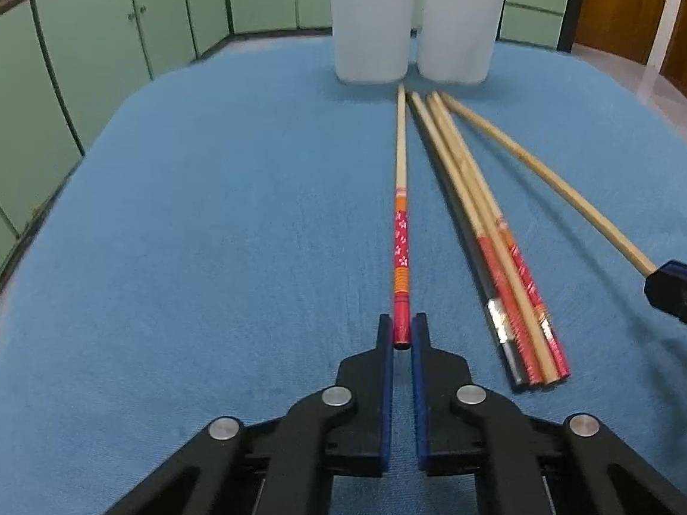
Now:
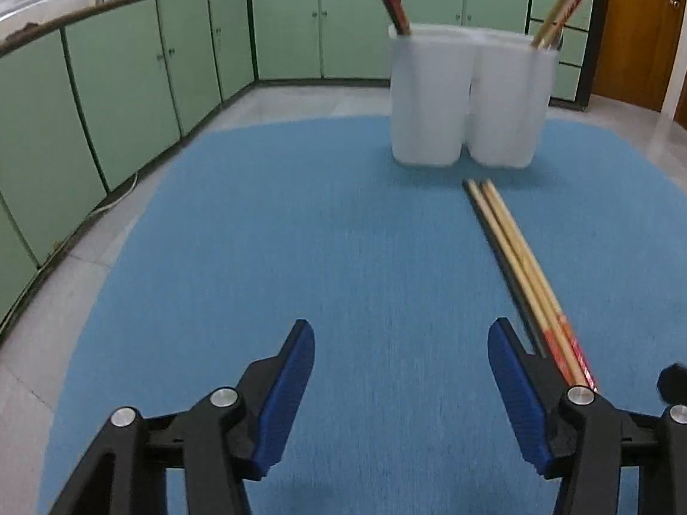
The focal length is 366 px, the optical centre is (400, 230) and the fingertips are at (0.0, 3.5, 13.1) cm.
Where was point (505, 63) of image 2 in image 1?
out of view
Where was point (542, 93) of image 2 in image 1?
[493, 3]
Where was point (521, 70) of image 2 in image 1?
out of view
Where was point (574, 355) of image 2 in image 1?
[514, 264]
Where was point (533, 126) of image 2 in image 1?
[484, 37]
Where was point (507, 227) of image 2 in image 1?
[447, 133]
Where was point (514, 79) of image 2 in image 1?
out of view
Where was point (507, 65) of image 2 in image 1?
out of view
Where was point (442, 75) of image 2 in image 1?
out of view
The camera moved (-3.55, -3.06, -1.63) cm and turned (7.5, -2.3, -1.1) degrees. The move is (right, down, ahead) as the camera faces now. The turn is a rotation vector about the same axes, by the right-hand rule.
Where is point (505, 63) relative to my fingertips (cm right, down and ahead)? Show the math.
Same point in image 1: out of view, so can't triangulate
Estimated depth: about 26.8 cm
Right of the camera: about 8.6 cm
Down from the camera: about -13.6 cm
Offset = (right, down, depth) - fingertips = (8.6, -13.6, 26.8) - (0.0, 3.5, 13.1) = (8.6, -17.1, 13.7) cm
Between the fingers? no
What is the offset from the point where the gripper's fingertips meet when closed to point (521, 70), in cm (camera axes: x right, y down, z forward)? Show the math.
Same point in image 1: out of view, so can't triangulate
Estimated depth: about 27.1 cm
Right of the camera: about 10.0 cm
Down from the camera: about -13.3 cm
Offset = (right, down, depth) - fingertips = (10.0, -13.3, 27.1) - (0.0, 3.5, 13.1) = (10.0, -16.8, 14.0) cm
Between the fingers? no
